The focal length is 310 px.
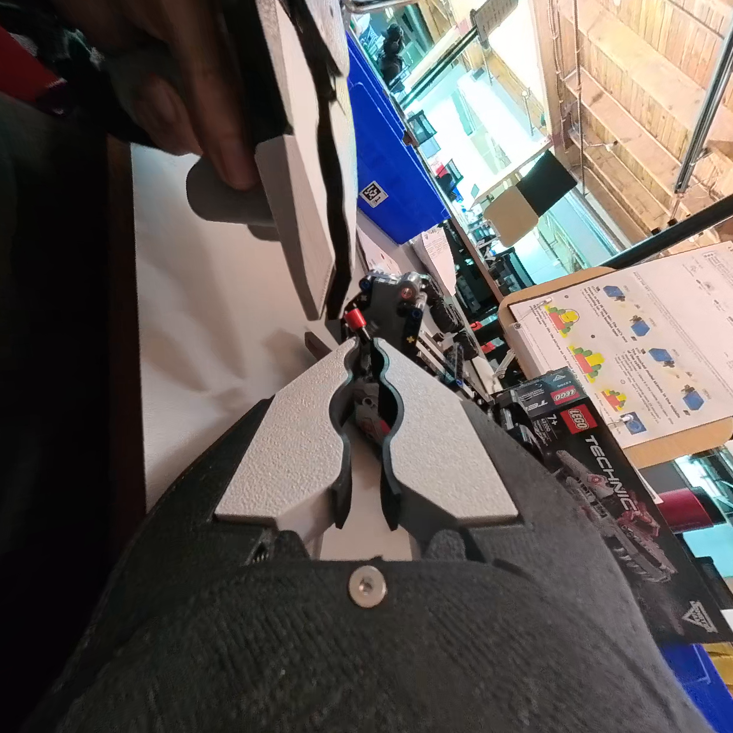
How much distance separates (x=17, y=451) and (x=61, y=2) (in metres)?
0.170

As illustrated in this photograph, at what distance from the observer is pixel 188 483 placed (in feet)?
0.229

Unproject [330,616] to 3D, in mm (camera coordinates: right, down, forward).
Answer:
(-5, 37, 46)

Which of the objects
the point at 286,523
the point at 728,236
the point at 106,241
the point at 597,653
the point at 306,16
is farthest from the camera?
the point at 728,236

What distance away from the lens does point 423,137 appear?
141.59 inches

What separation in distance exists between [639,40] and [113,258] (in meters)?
6.431

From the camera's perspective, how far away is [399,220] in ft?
1.775

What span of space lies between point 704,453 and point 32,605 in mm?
7215

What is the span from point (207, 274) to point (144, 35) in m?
0.095

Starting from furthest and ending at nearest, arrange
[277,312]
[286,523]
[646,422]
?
1. [646,422]
2. [277,312]
3. [286,523]

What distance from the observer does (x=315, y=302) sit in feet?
0.423

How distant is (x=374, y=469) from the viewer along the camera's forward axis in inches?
8.47

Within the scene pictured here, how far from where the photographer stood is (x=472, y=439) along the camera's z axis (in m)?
0.081

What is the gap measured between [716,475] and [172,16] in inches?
296.02

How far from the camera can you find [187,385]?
137 mm

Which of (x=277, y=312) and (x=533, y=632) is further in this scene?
(x=277, y=312)

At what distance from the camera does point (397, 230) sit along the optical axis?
0.564 meters

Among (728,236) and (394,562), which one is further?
(728,236)

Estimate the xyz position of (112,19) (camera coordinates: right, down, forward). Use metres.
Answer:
(-0.098, -0.134, 0.121)

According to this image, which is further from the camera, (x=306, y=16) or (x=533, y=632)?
(x=306, y=16)

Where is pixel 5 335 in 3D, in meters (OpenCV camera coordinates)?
(-0.124, -0.011, 0.107)

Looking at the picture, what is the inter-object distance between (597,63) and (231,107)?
7.220 m

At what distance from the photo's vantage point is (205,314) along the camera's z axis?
0.163 m
